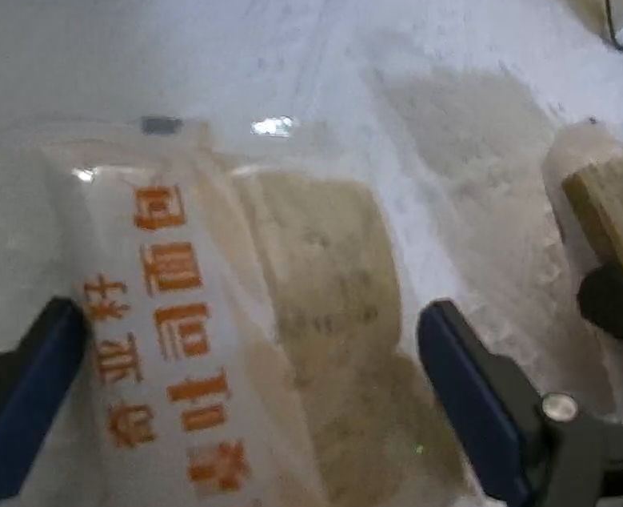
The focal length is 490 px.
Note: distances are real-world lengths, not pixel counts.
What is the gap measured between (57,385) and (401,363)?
0.087 meters

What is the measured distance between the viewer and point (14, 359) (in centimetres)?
8.3

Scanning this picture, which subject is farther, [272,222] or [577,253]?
[577,253]

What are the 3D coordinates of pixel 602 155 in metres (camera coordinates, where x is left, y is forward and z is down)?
(-0.102, 0.146, -0.029)

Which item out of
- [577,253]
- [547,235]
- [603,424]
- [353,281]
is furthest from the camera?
[547,235]

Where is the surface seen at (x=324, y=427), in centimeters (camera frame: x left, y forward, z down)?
(-0.4, 11.3, 4.2)

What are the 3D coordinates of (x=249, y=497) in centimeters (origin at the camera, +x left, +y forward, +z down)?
(1.2, 9.9, 5.4)

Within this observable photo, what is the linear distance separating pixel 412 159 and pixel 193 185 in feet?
0.330

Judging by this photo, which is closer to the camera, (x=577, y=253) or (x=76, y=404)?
(x=76, y=404)

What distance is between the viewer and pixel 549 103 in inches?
9.30

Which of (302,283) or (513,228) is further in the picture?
(513,228)

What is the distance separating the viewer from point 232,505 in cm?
9.7

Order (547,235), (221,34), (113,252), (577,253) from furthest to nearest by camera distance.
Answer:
(547,235) > (221,34) > (577,253) > (113,252)

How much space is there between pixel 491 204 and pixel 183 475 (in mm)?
154

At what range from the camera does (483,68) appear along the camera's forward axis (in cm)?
22.5

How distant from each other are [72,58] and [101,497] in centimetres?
14.3

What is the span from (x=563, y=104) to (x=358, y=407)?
0.698 ft

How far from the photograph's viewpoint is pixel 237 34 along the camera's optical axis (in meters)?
0.178

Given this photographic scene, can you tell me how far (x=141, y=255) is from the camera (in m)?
0.104

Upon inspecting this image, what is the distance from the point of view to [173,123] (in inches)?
6.07

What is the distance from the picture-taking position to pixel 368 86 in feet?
0.631

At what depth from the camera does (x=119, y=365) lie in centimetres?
9.8

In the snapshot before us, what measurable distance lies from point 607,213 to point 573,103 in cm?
13.7
